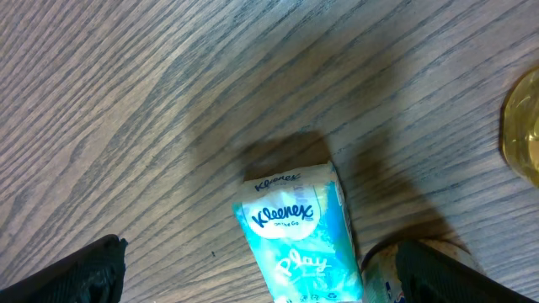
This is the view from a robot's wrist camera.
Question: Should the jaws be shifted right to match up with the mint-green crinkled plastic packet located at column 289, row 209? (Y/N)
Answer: Y

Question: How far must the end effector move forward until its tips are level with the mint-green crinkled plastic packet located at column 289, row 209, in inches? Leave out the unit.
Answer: 1.3

